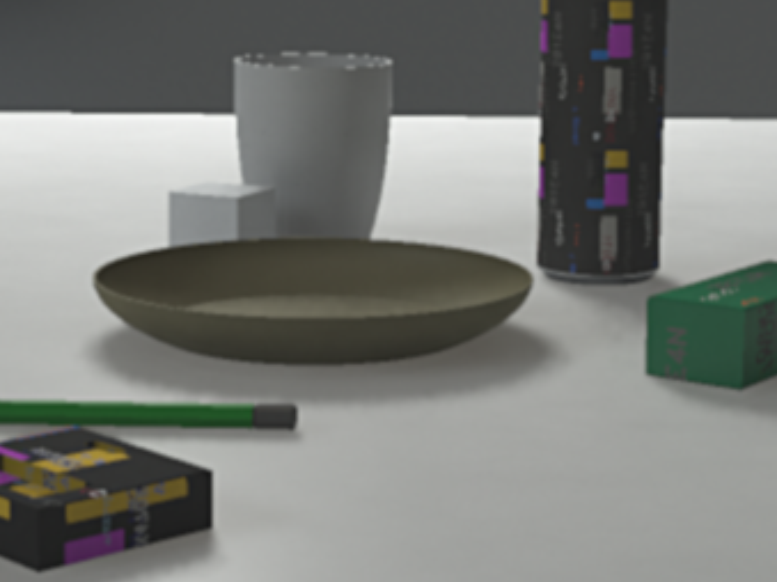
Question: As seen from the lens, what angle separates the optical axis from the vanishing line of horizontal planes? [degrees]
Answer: 11°

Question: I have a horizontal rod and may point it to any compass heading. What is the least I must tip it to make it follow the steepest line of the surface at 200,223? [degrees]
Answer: 90°

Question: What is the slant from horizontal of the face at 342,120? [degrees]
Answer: 88°

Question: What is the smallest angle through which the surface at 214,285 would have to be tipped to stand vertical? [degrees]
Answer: 57°

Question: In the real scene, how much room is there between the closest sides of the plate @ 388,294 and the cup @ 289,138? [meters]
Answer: 0.07 metres

